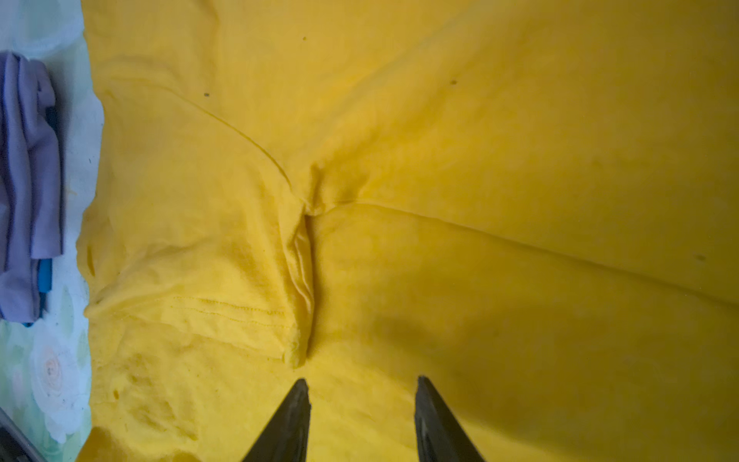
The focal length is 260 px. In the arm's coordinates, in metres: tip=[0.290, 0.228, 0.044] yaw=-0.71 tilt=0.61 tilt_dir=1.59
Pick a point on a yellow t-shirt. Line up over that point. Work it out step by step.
Yellow t-shirt: pixel (501, 148)
Where the gripper would land: (385, 358)
Gap right in the image ≈ 0.047 m
Gap up in the image ≈ 0.084 m
Image right, in the arm's axes = (cos(yaw), sin(yaw)) = (cos(-0.71), sin(-0.71)) = (0.758, -0.652)
Image up, in the arm's axes = (-sin(yaw), cos(yaw)) = (0.652, 0.758)
Move = gap right × image right + gap up × image up = 0.047 × (0.758, -0.652) + 0.084 × (0.652, 0.758) = (0.090, 0.033) m
Target = tip + move = (0.290, 0.228) + (0.090, 0.033) = (0.380, 0.261) m
Length of the move = √(0.090² + 0.033²) = 0.096 m
Already lined up (within 0.02 m)? 0.096 ≥ 0.02, so no
